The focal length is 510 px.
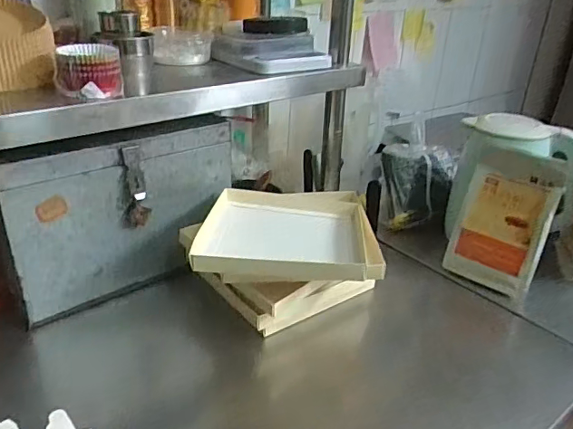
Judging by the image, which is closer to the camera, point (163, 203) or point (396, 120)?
point (163, 203)

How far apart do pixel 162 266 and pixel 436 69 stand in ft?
3.545

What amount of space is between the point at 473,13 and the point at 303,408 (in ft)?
4.014

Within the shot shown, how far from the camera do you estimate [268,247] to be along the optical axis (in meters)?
0.747

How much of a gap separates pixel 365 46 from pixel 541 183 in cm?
66.2

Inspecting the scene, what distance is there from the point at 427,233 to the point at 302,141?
1.155ft

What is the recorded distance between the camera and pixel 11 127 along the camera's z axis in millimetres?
597

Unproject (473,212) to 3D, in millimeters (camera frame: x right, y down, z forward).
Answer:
(321, -4, 876)

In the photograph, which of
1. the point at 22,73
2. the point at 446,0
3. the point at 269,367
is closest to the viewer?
the point at 22,73

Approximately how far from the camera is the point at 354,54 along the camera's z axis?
1.313m

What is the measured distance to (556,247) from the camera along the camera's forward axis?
0.961 metres

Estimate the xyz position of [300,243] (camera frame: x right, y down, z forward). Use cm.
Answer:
(2.1, 4.4, 76.3)

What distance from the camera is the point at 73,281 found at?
740 mm

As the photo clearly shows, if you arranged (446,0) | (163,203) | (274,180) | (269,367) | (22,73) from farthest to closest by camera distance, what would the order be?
(446,0) > (274,180) > (163,203) > (269,367) > (22,73)

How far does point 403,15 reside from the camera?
1.347 m

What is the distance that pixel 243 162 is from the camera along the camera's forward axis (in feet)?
3.584

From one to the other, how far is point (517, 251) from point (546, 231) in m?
0.054

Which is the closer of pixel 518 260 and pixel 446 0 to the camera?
pixel 518 260

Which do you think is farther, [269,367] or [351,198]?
[351,198]

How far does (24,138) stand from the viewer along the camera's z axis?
24.01 inches

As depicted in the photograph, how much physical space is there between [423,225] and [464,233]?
14.8cm

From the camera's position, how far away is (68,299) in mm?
743

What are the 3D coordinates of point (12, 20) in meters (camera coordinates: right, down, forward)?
(-0.374, -0.265, 0.697)
